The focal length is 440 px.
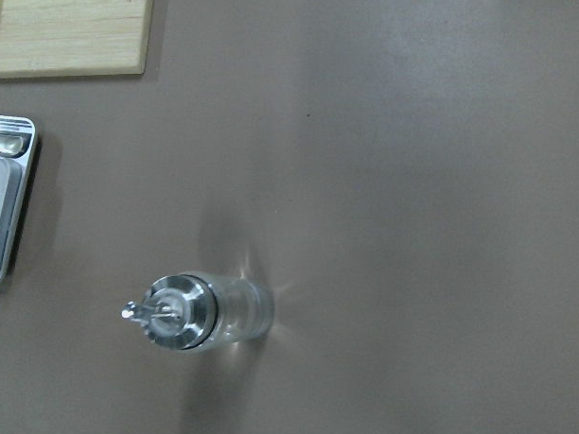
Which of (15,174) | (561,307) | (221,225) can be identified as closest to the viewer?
(561,307)

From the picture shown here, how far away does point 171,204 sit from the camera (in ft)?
1.621

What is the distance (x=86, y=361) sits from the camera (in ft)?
1.594

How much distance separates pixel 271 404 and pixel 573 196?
1.161 feet

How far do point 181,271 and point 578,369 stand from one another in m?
0.395

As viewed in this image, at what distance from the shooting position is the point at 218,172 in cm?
48.9

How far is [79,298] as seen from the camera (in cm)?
49.9

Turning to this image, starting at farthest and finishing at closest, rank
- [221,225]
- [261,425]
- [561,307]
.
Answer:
[221,225] > [261,425] > [561,307]

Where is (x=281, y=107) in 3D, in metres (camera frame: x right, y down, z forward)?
(-0.009, -0.121, 0.485)

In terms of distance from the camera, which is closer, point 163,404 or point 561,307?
point 561,307

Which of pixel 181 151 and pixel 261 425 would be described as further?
pixel 181 151

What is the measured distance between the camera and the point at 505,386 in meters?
0.396

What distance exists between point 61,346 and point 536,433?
49.4 centimetres

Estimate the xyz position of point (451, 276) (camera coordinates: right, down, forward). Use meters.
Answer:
(0.156, 0.057, 0.420)

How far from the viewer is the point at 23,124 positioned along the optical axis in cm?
52.9

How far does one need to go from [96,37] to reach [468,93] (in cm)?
43.5

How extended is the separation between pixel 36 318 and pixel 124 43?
13.32 inches

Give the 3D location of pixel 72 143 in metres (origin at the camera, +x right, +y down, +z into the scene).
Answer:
(-0.264, -0.090, 0.535)

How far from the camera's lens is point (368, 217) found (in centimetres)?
44.6

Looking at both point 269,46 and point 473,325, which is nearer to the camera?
point 473,325

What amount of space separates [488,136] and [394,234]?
135mm

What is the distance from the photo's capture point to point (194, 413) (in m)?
0.451

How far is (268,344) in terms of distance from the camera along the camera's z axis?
44.7cm
